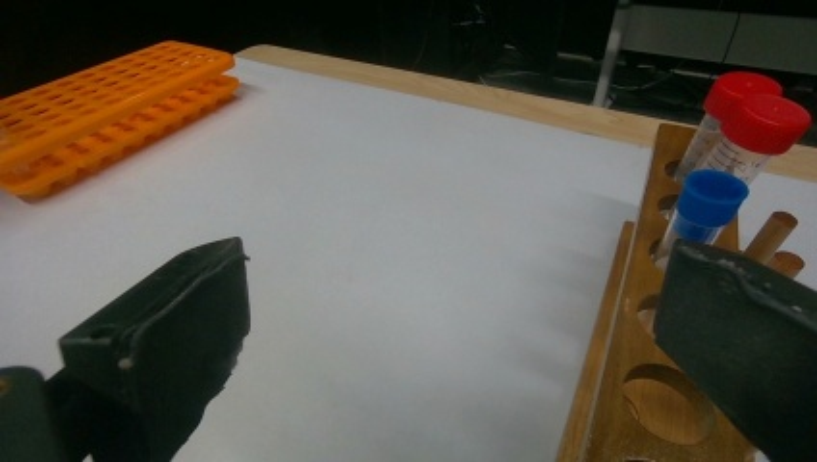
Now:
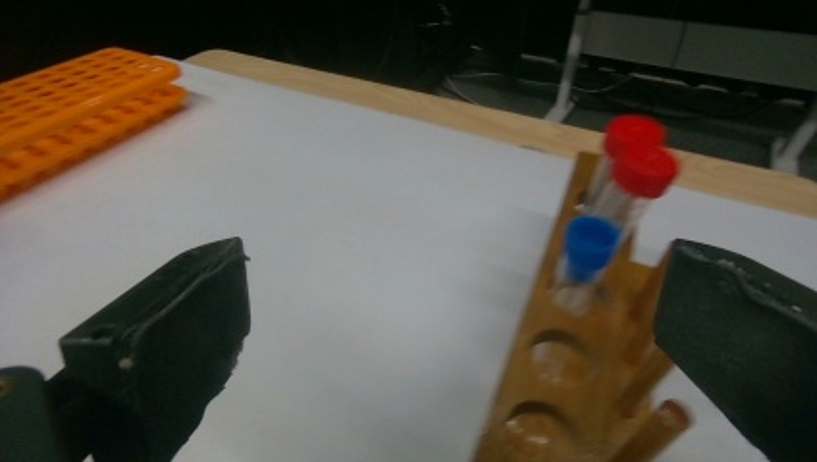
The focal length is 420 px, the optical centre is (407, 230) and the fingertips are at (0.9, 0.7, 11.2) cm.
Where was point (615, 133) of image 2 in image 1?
[724, 90]
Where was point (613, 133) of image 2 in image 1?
[722, 90]
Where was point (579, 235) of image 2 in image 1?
[697, 189]
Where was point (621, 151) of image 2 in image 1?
[730, 108]
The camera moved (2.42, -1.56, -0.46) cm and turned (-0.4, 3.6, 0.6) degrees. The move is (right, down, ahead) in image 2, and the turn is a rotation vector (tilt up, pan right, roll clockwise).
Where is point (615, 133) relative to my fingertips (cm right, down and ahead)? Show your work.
In image 1: (724, 90)
Lens distortion: small
Without the rotation = (724, 90) rotated by (0.4, -3.6, -0.6) degrees = (684, 90)
Shift in x = 684 - 615 = 69 px
Pixels from centre = 684 - 407 = 277 px
Depth = (focal length · move right - pixels from centre · move ahead) / shift = (420 · 2.42 - 277 · (-0.46)) / 69 = (1016.4 - (-127.42)) / 69 = 1143.82 / 69 = 16.6 cm
Right of the camera = (x - centre x) · depth / focal length = (615 - 407) · 16.6 / 420 = 8.2 cm
Down from the camera = (y - centre y) · depth / focal length = (133 - 230) · 16.6 / 420 = -3.8 cm
Offset = (right, down, depth) - fingertips = (8.2, -3.8, 16.6) - (0.9, 0.7, 11.2) = (7.3, -4.5, 5.4) cm
Between the fingers? no
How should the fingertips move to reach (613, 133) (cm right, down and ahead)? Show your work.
In image 1: (722, 90)
Lens distortion: small
Without the rotation = (722, 90) rotated by (0.4, -3.6, -0.6) degrees = (682, 90)
Shift in x = 682 - 613 = 69 px
Pixels from centre = 682 - 407 = 275 px
Depth = (focal length · move right - pixels from centre · move ahead) / shift = (420 · 2.42 - 275 · (-0.46)) / 69 = (1016.4 - (-126.5)) / 69 = 1142.9 / 69 = 16.6 cm
Right of the camera = (x - centre x) · depth / focal length = (613 - 407) · 16.6 / 420 = 8.1 cm
Down from the camera = (y - centre y) · depth / focal length = (133 - 230) · 16.6 / 420 = -3.8 cm
Offset = (right, down, depth) - fingertips = (8.1, -3.8, 16.6) - (0.9, 0.7, 11.2) = (7.2, -4.5, 5.4) cm
Between the fingers? no
